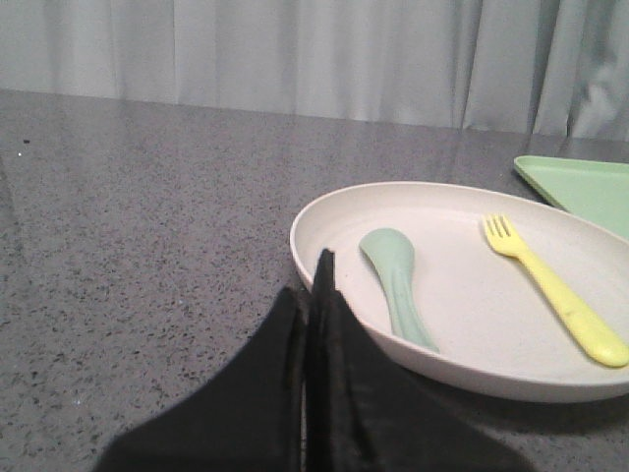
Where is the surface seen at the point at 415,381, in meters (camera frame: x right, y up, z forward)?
(0.047, -0.079, 0.229)

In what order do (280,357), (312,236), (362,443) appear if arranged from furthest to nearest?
(312,236)
(280,357)
(362,443)

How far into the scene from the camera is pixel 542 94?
73.4 centimetres

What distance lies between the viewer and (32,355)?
8.84 inches

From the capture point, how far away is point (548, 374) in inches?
9.42

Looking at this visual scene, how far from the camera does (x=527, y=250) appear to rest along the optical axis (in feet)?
1.137

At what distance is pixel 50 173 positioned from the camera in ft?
1.437

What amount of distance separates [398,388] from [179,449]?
0.116ft

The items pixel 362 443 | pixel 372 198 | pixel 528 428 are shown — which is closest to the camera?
pixel 362 443

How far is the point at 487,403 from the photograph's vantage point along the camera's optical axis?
22.0 centimetres

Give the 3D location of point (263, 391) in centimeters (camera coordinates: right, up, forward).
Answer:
(-0.8, -2.7, 7.3)

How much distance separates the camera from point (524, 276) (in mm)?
330

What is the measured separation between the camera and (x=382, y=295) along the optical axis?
11.52 inches

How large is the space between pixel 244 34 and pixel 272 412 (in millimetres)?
709

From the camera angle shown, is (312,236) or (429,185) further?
(429,185)

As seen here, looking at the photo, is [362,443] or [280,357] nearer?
[362,443]

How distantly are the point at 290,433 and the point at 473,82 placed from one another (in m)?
0.734

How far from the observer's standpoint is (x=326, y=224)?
1.115 ft

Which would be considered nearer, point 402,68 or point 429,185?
point 429,185

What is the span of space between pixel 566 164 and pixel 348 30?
352 millimetres

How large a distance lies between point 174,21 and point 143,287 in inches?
21.08

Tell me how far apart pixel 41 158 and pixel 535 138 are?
2.139 feet

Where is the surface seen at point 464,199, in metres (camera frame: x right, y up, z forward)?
(0.123, 0.012, 0.398)
